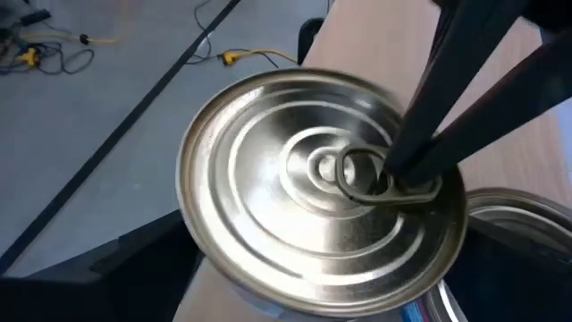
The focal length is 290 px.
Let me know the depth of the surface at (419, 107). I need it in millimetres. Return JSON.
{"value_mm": 84}
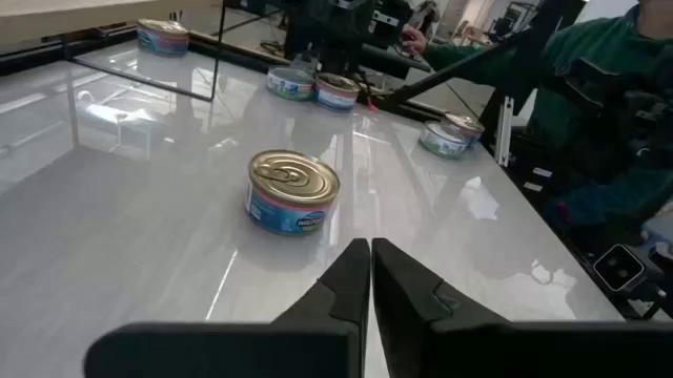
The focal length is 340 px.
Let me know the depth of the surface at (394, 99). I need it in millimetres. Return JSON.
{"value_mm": 721}
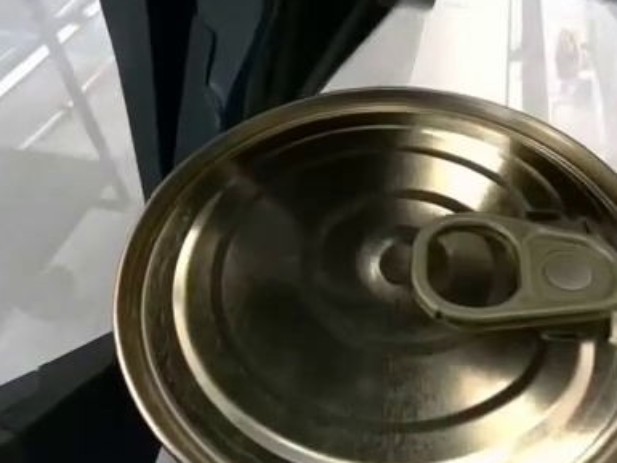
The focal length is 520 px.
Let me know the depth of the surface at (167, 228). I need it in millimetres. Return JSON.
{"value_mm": 87}
